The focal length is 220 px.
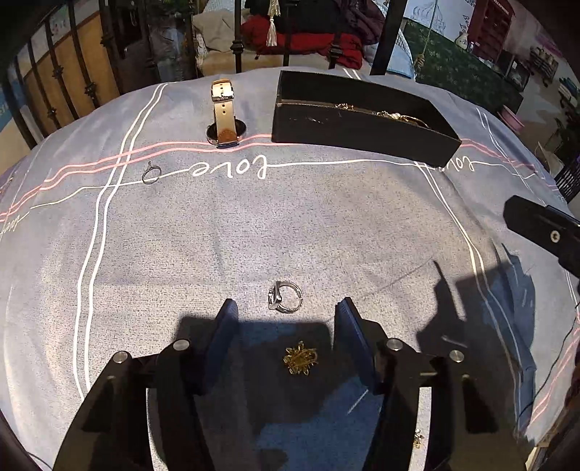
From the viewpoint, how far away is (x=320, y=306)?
123mm

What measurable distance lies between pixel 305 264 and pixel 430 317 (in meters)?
0.092

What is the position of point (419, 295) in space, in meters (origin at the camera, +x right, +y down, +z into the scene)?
(0.087, 0.033, 0.127)

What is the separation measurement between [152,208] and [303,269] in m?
0.120

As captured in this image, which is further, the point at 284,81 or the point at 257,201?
the point at 284,81

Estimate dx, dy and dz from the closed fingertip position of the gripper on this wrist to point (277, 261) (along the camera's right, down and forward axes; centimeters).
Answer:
(-0.7, -2.4, 0.6)

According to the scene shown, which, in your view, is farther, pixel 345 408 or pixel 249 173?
pixel 249 173

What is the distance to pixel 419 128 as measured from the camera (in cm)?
16.2

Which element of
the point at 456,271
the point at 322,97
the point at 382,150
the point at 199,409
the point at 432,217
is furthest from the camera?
the point at 322,97

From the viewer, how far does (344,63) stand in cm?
71.4

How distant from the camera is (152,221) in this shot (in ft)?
0.455

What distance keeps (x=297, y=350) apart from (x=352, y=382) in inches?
1.41

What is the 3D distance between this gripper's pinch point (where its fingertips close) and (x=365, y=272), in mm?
52

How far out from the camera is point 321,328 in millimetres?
117

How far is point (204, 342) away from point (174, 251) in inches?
2.96

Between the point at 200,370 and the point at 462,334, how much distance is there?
0.161 m

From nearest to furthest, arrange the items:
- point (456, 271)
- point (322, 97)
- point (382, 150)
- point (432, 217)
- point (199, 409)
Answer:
point (199, 409), point (456, 271), point (432, 217), point (382, 150), point (322, 97)

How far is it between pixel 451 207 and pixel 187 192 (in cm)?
23.4

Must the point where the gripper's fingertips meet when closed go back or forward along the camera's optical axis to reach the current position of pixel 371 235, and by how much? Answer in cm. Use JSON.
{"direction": "forward", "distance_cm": 1.9}

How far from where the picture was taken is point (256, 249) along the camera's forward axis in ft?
0.456

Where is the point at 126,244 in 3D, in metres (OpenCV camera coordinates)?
(-0.115, 0.000, 0.127)

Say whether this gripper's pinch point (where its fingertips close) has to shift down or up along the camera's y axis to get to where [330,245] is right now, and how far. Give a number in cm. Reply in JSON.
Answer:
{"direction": "up", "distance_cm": 3.5}

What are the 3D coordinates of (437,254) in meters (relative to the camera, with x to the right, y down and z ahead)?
(0.114, 0.007, 0.143)

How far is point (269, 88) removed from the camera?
0.768 feet

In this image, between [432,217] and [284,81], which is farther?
[284,81]

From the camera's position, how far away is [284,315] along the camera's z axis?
12.0cm

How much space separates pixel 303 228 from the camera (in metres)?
0.150
